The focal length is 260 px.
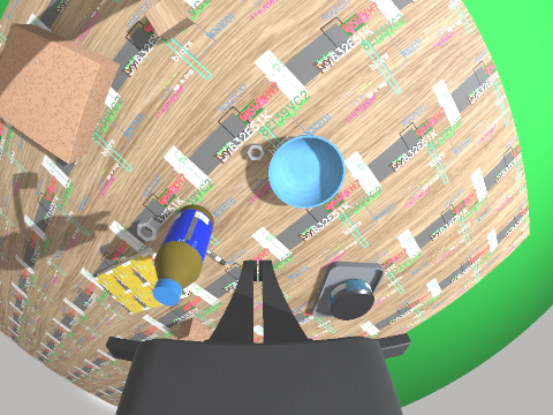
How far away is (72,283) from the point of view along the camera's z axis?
44.3 centimetres

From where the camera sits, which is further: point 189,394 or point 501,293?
point 501,293

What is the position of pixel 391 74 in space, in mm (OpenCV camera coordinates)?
(152, -171, 286)

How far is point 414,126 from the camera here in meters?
0.320

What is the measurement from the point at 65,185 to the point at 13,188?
0.548ft

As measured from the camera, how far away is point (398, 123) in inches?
12.55

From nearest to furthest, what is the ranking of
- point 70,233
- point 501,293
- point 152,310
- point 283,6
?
point 283,6 → point 70,233 → point 152,310 → point 501,293

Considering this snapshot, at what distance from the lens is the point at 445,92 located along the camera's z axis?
0.971ft

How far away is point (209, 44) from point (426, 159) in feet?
1.115

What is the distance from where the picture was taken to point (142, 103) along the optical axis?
0.288m

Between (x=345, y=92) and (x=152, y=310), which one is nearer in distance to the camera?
(x=345, y=92)

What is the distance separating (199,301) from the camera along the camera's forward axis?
1.521 ft

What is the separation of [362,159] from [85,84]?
0.369 meters

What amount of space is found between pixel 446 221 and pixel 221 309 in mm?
455

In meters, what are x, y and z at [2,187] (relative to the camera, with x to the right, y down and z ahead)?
(-0.561, -0.043, 0.319)

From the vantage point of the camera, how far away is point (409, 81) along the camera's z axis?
0.290 meters

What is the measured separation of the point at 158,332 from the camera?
0.520 meters
